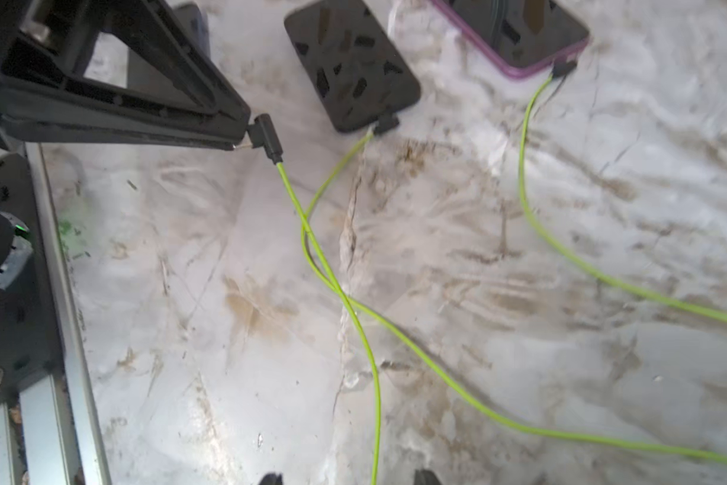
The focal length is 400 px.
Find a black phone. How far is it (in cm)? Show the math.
Pixel: (363, 80)
Edges: (311, 79), (388, 39)
Size in pixels = sqrt((388 - 311)^2 + (79 - 39)^2) = 87 px
Actual size ≈ 7.0 cm
Distance from the camera = focal length * actual size / size in pixels = 400 * 7.0 / 87 = 32.2 cm
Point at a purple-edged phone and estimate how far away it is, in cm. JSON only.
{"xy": [521, 28], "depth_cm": 30.6}
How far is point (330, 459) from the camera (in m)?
0.201
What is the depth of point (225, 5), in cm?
39.7
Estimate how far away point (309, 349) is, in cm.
22.8
